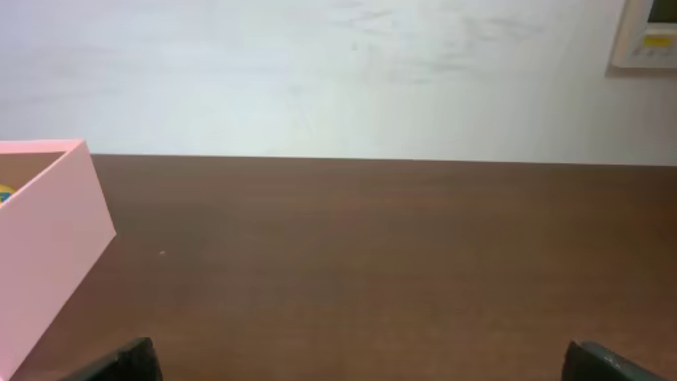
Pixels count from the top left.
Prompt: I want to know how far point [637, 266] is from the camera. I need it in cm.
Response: Roughly 39.9 cm

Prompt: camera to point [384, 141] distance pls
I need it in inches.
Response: Roughly 24.5 in

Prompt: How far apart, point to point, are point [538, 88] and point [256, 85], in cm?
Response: Roughly 38.3 cm

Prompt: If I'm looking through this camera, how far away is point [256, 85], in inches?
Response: Roughly 23.5 in

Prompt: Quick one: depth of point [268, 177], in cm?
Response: Roughly 57.8 cm

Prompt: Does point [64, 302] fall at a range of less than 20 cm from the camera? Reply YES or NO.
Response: NO

